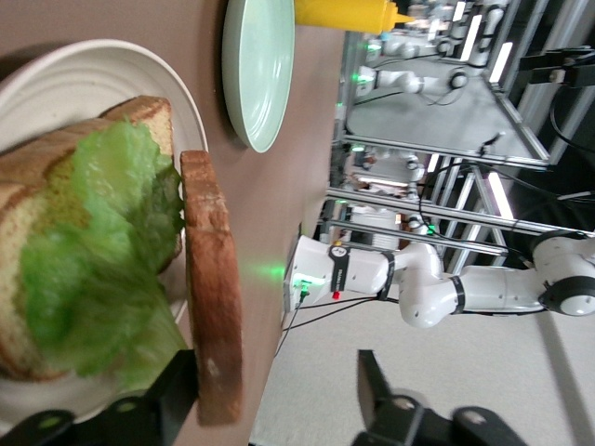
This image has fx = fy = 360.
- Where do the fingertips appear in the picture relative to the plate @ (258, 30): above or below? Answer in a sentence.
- In the picture, the fingertips are below the plate @ (258, 30).
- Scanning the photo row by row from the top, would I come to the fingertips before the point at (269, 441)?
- Yes.
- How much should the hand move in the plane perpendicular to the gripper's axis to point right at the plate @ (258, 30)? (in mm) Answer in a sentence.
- The offset is 38 mm left and 264 mm up.
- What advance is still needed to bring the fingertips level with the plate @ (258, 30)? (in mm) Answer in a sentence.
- It's 268 mm.
